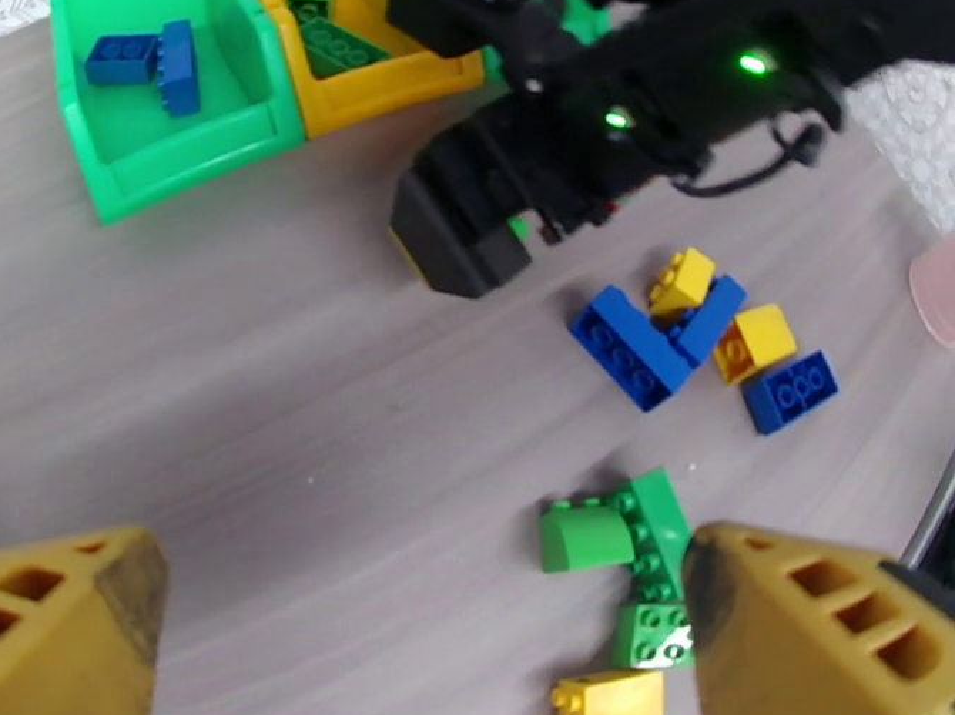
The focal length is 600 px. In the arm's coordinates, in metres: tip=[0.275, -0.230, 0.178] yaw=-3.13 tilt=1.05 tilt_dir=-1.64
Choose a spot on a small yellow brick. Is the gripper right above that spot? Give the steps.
Small yellow brick: pixel (759, 338)
Going straight down, the gripper lands at: (357, 598)
Error right in the image ≈ 0.213 m
Error up in the image ≈ 0.120 m
Image right, in the arm's axes = (cos(yaw), sin(yaw)) = (cos(-3.13), sin(-3.13)) = (-1.000, -0.012)
Image up, in the arm's axes = (-sin(yaw), cos(yaw)) = (0.012, -1.000)
Move = error right * image right + error up * image up = 0.213 * (-1.000, -0.012) + 0.120 * (0.012, -1.000) = (-0.212, -0.123) m
Target = tip + move = (0.275, -0.230) + (-0.212, -0.123) = (0.063, -0.353) m
Distance to move = sqrt((-0.212)^2 + (-0.123)^2) = 0.245 m
Lined up (within 0.02 m)? 0.245 >= 0.02, so no
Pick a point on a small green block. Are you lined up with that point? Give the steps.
Small green block: pixel (585, 536)
Going straight down, the gripper lands at: (357, 598)
Error right in the image ≈ 0.094 m
Error up in the image ≈ 0.023 m
Image right, in the arm's axes = (cos(yaw), sin(yaw)) = (cos(-3.13), sin(-3.13)) = (-1.000, -0.012)
Image up, in the arm's axes = (-sin(yaw), cos(yaw)) = (0.012, -1.000)
Move = error right * image right + error up * image up = 0.094 * (-1.000, -0.012) + 0.023 * (0.012, -1.000) = (-0.094, -0.024) m
Target = tip + move = (0.275, -0.230) + (-0.094, -0.024) = (0.181, -0.254) m
Distance to move = sqrt((-0.094)^2 + (-0.024)^2) = 0.097 m
Lined up (within 0.02 m)? 0.097 >= 0.02, so no
